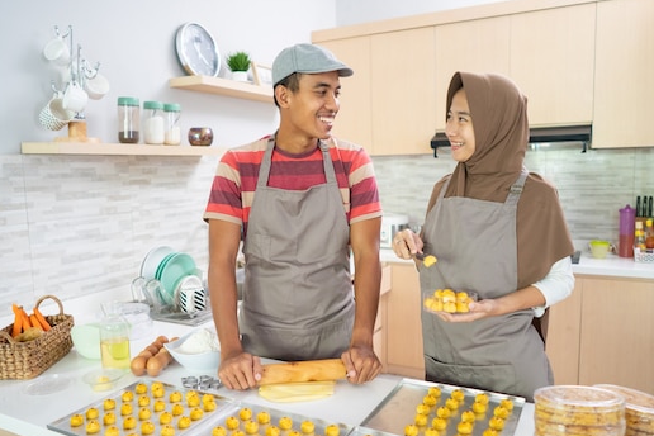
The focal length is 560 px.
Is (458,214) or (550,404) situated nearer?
(550,404)

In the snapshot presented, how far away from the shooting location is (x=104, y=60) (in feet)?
8.15

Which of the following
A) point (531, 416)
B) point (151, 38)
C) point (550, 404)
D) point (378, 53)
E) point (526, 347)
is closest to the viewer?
point (550, 404)

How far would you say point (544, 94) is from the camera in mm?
3532

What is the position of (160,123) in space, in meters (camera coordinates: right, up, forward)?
(-0.77, 0.44, 2.55)

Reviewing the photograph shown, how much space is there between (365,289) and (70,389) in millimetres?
920

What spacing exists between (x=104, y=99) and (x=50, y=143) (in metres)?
0.50

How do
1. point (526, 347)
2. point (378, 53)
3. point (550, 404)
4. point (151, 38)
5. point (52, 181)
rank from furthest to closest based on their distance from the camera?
point (378, 53) > point (151, 38) > point (52, 181) > point (526, 347) > point (550, 404)

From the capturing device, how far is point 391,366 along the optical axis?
153 inches

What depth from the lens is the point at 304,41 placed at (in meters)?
4.12

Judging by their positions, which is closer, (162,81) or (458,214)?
(458,214)

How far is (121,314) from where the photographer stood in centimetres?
202

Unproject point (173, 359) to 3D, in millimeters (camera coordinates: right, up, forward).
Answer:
(-491, -450, 1746)

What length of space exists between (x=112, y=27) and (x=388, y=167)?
2.43 meters

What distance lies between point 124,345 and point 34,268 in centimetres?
79

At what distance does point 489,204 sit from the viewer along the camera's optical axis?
5.58 ft

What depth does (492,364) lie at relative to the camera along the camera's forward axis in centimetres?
168

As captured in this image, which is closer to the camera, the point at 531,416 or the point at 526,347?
the point at 531,416

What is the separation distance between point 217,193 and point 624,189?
2.96 meters

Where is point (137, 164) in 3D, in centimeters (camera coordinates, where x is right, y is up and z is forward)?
(-91, 26, 266)

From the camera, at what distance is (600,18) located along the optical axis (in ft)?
11.0

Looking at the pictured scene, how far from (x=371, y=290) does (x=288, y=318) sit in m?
0.28

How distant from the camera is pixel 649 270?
313cm
